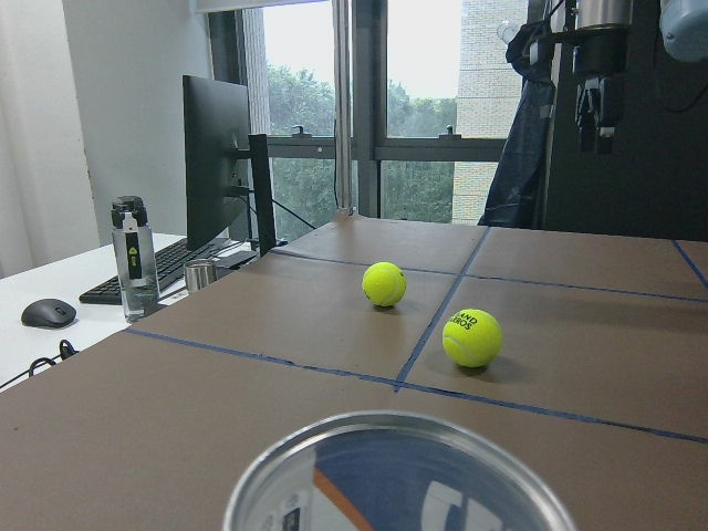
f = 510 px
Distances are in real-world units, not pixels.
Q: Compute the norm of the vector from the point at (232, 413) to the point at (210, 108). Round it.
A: about 0.69 meters
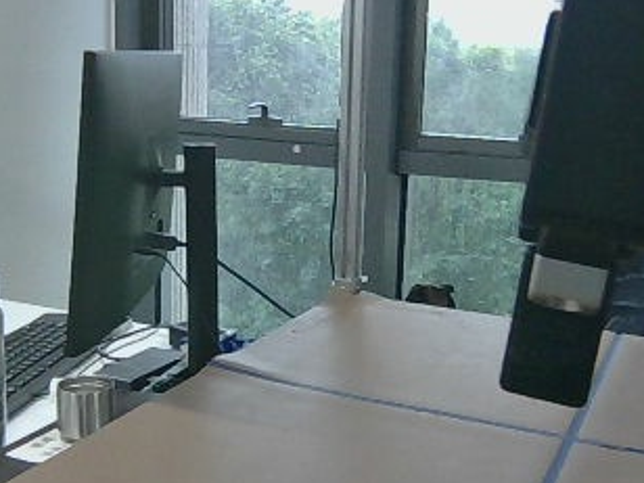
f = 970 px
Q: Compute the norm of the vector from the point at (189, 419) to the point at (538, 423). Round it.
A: about 0.35 meters
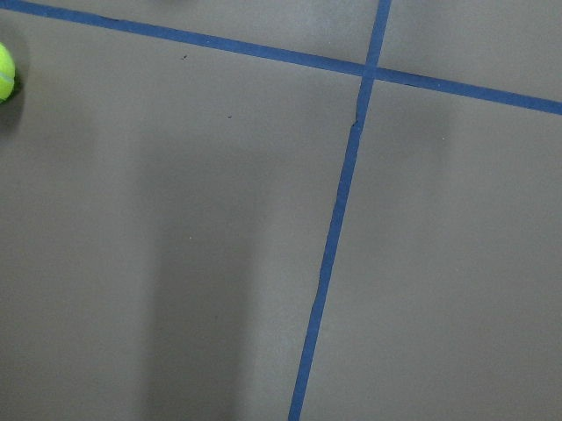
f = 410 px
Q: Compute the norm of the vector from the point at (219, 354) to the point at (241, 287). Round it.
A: about 0.06 meters
